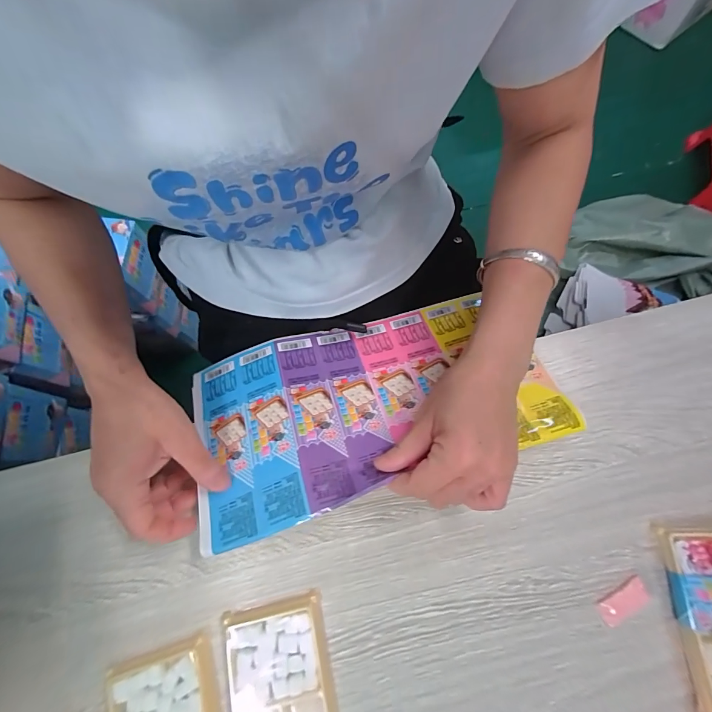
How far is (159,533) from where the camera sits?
10.54 inches

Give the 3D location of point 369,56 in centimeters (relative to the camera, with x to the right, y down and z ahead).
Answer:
(0.6, -14.5, 17.2)

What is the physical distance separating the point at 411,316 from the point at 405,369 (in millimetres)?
67

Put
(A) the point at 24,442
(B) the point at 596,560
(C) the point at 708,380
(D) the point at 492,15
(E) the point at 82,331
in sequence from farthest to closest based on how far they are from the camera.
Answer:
1. (A) the point at 24,442
2. (C) the point at 708,380
3. (B) the point at 596,560
4. (E) the point at 82,331
5. (D) the point at 492,15

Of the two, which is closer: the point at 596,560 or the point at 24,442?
the point at 596,560

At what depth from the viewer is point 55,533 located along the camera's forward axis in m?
0.31

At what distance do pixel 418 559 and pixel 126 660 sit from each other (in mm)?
243

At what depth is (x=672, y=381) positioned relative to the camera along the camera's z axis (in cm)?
35.6

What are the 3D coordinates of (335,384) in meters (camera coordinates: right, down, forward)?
(-0.019, 0.027, 0.334)

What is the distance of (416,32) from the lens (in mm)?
171

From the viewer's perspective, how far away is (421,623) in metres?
0.29

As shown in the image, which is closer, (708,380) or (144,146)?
(144,146)

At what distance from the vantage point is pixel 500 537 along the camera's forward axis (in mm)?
307

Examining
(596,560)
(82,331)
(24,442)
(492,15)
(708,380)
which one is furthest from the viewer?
(24,442)

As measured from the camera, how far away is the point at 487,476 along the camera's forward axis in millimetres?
237

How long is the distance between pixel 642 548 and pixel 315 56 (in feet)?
1.41

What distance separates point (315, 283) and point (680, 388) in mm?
378

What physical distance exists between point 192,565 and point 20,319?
0.62 m

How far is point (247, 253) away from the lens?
32.2cm

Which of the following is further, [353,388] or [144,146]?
[353,388]

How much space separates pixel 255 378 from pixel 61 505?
204 millimetres

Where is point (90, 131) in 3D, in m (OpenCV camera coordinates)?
(-0.127, -0.108, 0.170)

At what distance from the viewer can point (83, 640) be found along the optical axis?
0.28m
